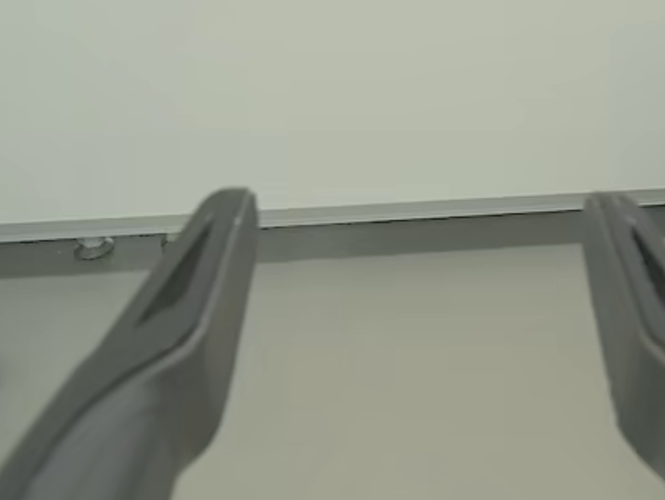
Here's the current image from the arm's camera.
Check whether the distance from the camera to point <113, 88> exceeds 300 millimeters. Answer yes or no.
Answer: Yes.
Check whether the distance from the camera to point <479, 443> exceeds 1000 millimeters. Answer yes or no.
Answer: No.
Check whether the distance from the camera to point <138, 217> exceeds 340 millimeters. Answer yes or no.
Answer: Yes.
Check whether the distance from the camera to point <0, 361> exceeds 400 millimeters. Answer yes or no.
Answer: Yes.
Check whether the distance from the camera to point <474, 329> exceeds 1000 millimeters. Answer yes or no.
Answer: No.
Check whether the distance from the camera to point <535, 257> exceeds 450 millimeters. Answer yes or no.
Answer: Yes.
